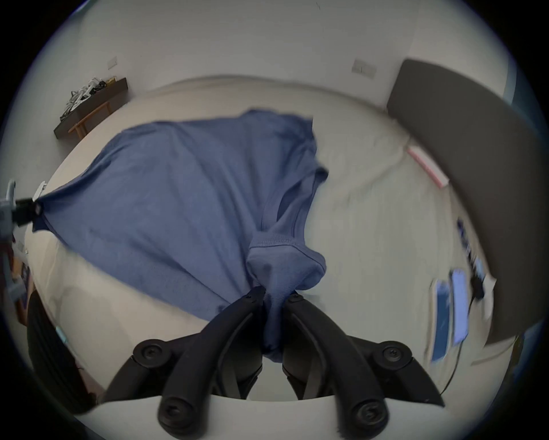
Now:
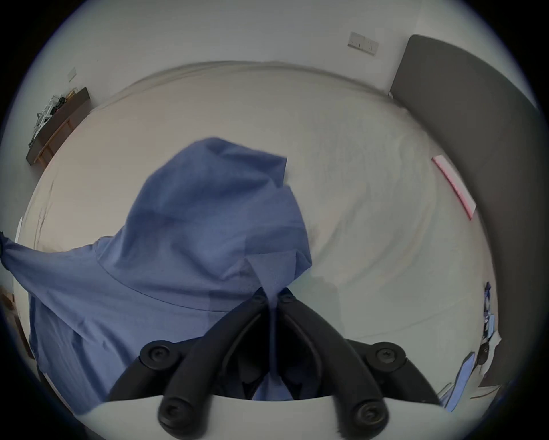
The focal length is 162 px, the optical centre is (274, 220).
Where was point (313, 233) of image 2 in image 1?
[316, 150]
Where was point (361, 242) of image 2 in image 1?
[340, 158]
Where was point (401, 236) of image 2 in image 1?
[365, 163]
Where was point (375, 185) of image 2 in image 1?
[351, 143]
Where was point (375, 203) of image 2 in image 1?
[350, 149]
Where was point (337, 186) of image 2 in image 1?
[329, 140]
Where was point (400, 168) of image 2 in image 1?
[372, 141]
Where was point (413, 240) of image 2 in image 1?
[375, 167]
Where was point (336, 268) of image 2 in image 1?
[327, 162]
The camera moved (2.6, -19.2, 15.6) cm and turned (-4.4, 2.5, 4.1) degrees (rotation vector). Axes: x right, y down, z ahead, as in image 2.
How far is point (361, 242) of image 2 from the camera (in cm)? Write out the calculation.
Match in image 1: (340, 158)
Lens distortion: too large to triangulate
Depth by eye ≈ 15.6 cm
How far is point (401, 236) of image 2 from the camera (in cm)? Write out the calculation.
Match in image 1: (365, 163)
Lens distortion: too large to triangulate
Depth by eye ≈ 16.5 cm
